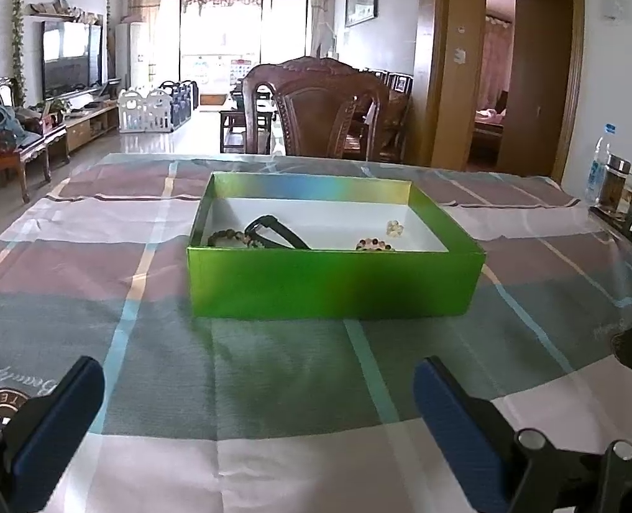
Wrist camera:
Query: Next, the distance between the point at (x=95, y=224) and the wooden chair at pixel (x=321, y=111). Report lengths in mm. Return JSON.
Result: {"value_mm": 815}
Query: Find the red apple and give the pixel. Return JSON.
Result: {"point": null}
Query: The point at (x=132, y=49) or the worktop at pixel (x=256, y=477): which one is nearer the camera? Return JSON.
Result: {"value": "worktop at pixel (x=256, y=477)"}
Query: What distance is the point at (x=61, y=262) from the camera at? Report lengths in mm. Return JSON.
Result: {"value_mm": 371}
Query: By how much does the camera's distance to the point at (x=13, y=64) exceed its distance to the point at (x=389, y=376)? Report lengths in mm. Return JSON.
Result: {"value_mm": 2211}
Query: Find a green box and give the pixel. Return JSON.
Result: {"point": [335, 285]}
